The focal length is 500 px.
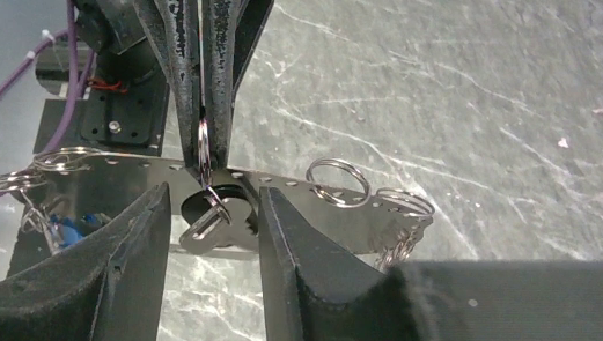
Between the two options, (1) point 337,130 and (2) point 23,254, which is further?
(1) point 337,130

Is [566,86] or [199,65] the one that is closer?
[199,65]

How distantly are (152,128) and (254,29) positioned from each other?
1.164 ft

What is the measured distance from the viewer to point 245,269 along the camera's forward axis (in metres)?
0.464

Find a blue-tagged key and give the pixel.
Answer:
(68, 235)

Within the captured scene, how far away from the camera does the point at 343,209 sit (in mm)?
188

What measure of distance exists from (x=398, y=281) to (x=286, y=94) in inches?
20.82

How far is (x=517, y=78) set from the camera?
24.32 inches

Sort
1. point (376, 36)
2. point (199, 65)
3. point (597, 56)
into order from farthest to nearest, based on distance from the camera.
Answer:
point (597, 56) > point (376, 36) > point (199, 65)

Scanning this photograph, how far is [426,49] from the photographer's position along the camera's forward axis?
0.616m

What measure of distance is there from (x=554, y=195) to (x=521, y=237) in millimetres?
66

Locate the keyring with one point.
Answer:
[203, 141]

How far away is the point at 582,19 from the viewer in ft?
2.227

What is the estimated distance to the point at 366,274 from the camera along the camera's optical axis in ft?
0.275

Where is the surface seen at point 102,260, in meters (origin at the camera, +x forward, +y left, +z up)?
(0.086, 0.035, -0.016)

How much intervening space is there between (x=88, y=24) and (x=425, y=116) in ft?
1.195

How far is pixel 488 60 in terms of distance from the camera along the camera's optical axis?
623 mm

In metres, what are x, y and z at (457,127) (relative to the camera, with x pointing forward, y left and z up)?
(0.572, -0.168, 0.048)

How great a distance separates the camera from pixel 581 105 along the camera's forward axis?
2.017 feet
